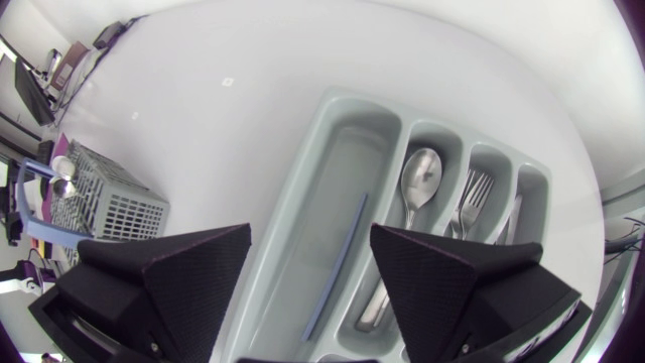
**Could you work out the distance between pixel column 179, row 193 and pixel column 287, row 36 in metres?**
approximately 0.303 meters

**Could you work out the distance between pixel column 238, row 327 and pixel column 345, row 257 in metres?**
approximately 0.132 meters

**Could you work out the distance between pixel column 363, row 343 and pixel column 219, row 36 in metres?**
approximately 0.540 meters

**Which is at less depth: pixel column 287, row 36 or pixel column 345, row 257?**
pixel column 345, row 257

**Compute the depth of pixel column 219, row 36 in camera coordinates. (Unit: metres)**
approximately 0.382 meters

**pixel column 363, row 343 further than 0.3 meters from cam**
no

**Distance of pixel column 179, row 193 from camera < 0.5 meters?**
yes

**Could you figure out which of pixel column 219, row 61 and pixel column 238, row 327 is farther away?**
pixel column 219, row 61

